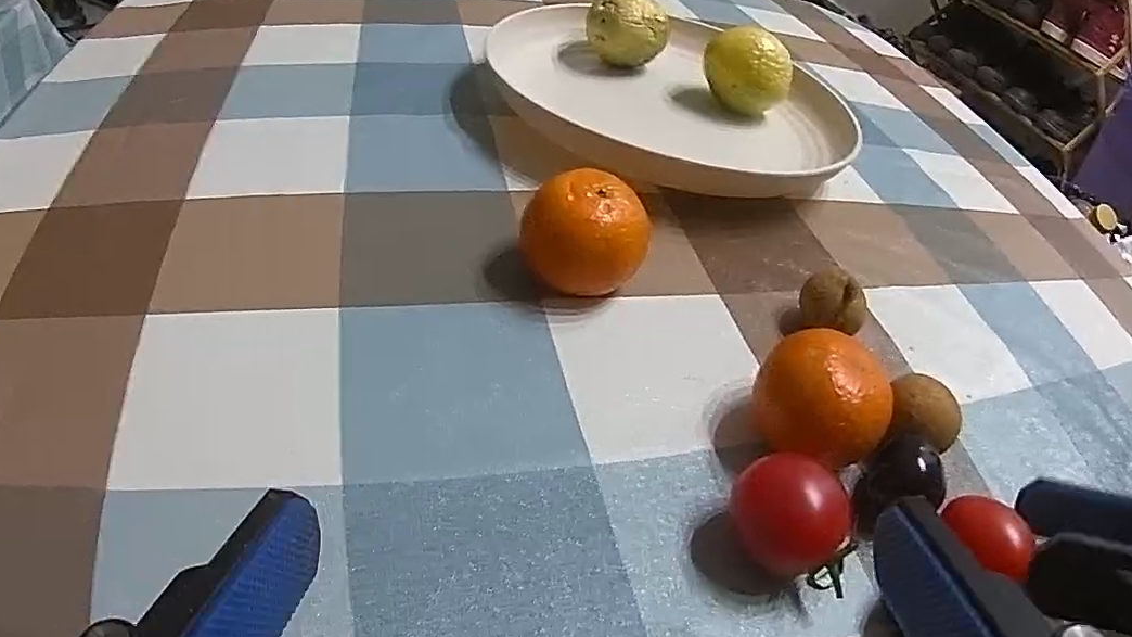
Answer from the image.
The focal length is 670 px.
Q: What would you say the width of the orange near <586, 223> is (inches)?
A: 1.8 inches or so.
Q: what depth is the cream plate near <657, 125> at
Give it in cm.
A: The cream plate near <657, 125> sits about 37.6 centimetres away.
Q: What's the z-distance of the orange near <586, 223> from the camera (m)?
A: The camera is 0.233 metres from the orange near <586, 223>.
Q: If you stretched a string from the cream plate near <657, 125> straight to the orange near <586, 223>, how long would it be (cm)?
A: About 16.6 centimetres apart.
